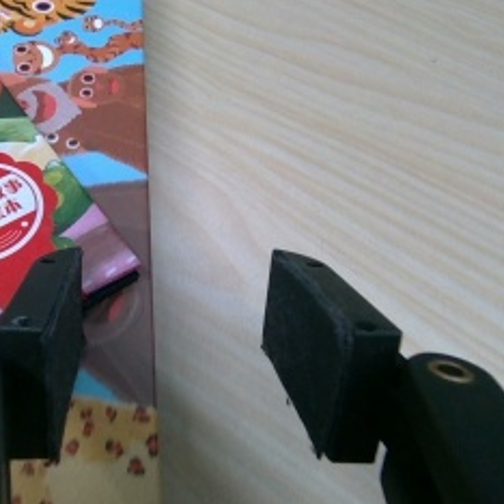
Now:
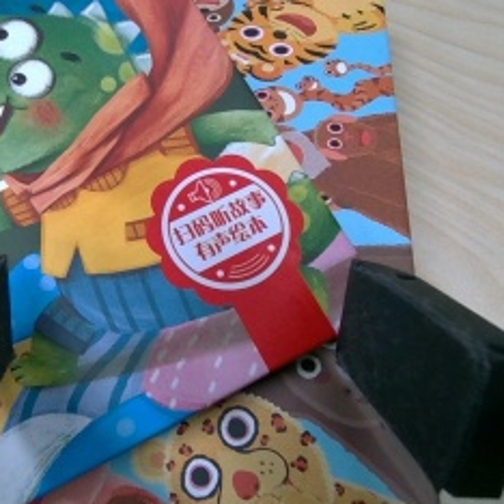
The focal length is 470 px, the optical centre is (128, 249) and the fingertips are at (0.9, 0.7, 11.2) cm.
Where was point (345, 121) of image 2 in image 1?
[98, 72]
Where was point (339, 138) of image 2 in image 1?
[91, 88]
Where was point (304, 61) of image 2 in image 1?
[64, 17]
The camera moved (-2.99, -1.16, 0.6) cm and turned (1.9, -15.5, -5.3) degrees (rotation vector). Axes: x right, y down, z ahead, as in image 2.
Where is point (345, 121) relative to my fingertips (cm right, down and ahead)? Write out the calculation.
In image 1: (98, 72)
Lens distortion: small
With the camera's turn undone = (98, 72) rotated by (-1.9, 15.5, 5.3) degrees = (242, 90)
Shift in x = 242 - 345 = -103 px
Pixels from centre = 242 - 128 = 114 px
Depth = (focal length * move right - pixels from centre * move ahead) / shift = (470 * (-2.99) - 114 * 0.6) / (-103) = (-1405.3 - 68.4) / (-103) = -1473.7 / (-103) = 14.3 cm
Right of the camera = (x - centre x) * depth / focal length = (345 - 128) * 14.3 / 470 = 6.6 cm
Down from the camera = (y - centre y) * depth / focal length = (121 - 249) * 14.3 / 470 = -3.9 cm
Offset = (right, down, depth) - fingertips = (6.6, -3.9, 14.3) - (0.9, 0.7, 11.2) = (5.7, -4.6, 3.1) cm
Between the fingers? no
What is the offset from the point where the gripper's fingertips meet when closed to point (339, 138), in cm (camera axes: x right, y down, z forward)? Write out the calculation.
In image 1: (91, 88)
Lens distortion: small
With the camera's turn undone = (91, 88) rotated by (-1.9, 15.5, 5.3) degrees = (234, 106)
Shift in x = 234 - 339 = -105 px
Pixels from centre = 234 - 128 = 106 px
Depth = (focal length * move right - pixels from centre * move ahead) / shift = (470 * (-2.99) - 106 * 0.6) / (-105) = (-1405.3 - 63.6) / (-105) = -1468.9 / (-105) = 14.0 cm
Right of the camera = (x - centre x) * depth / focal length = (339 - 128) * 14.0 / 470 = 6.3 cm
Down from the camera = (y - centre y) * depth / focal length = (138 - 249) * 14.0 / 470 = -3.3 cm
Offset = (right, down, depth) - fingertips = (6.3, -3.3, 14.0) - (0.9, 0.7, 11.2) = (5.4, -4.0, 2.8) cm
Between the fingers? no
